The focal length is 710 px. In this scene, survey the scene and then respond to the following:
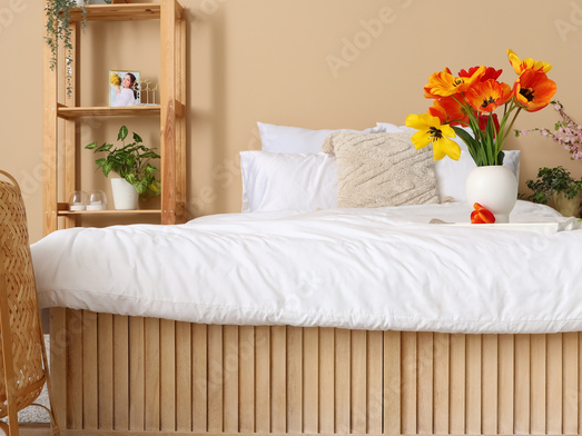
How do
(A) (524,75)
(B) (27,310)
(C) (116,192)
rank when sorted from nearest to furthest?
(B) (27,310) < (A) (524,75) < (C) (116,192)

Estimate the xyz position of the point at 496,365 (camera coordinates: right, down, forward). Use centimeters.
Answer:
(46, 33, 160)

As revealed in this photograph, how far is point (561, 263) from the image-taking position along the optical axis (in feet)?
5.03

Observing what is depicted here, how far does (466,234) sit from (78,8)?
95.9 inches

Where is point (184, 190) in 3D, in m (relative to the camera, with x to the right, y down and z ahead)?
(-0.53, -0.14, 3.58)

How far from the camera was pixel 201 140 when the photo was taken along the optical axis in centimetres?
360

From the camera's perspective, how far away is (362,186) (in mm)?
2746

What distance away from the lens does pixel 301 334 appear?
1.62 m

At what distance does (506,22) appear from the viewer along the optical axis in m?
3.45

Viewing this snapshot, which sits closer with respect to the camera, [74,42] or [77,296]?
[77,296]

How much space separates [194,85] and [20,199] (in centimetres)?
211

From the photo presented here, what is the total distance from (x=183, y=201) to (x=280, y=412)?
2078 mm

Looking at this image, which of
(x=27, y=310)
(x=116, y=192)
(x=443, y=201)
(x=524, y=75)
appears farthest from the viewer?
(x=116, y=192)

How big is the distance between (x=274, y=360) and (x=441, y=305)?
395mm

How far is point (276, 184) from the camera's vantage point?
2940 mm

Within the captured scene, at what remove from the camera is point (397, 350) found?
1.60 meters

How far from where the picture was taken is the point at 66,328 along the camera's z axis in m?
1.66

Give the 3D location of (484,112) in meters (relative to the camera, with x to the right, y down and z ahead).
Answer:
(0.51, -0.28, 1.85)

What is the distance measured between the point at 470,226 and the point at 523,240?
0.57 ft

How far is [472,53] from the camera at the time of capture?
3468 millimetres

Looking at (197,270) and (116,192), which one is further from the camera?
(116,192)

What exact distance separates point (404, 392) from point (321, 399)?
7.4 inches

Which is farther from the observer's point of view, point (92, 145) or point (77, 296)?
point (92, 145)
